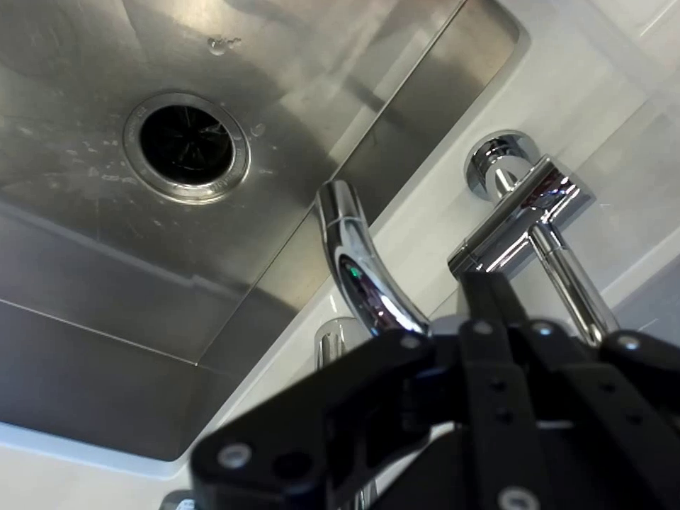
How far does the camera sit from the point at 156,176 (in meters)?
0.553

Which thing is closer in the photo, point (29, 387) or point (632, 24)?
point (632, 24)

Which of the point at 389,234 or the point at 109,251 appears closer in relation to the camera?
the point at 389,234

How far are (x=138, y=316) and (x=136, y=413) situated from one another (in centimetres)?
11.6

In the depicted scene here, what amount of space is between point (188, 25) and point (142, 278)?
301 millimetres

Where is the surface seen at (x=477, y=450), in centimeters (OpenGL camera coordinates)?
(2.1, -2.9, -7.6)

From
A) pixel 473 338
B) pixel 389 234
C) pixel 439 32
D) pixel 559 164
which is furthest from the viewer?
pixel 439 32

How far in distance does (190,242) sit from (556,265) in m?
0.439

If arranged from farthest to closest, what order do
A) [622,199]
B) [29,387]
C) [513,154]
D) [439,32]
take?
[29,387]
[439,32]
[513,154]
[622,199]

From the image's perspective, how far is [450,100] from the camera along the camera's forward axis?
0.504 m

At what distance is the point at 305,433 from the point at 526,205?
0.245 m

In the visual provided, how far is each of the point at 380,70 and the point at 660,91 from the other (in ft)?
0.806

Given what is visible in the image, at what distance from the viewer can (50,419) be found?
22.71 inches

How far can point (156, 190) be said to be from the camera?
56.2 cm

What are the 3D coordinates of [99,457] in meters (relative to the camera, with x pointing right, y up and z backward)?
(-0.249, -0.211, -0.567)

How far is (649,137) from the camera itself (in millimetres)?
319

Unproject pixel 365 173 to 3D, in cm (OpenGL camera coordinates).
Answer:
(2.8, 8.7, -55.0)

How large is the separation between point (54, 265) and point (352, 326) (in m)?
0.374

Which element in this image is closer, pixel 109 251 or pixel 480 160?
pixel 480 160

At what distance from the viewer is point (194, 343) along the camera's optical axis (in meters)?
0.701

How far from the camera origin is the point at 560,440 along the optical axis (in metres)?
0.089

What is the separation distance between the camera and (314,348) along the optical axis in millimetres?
471

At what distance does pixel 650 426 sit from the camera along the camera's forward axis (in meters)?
0.082
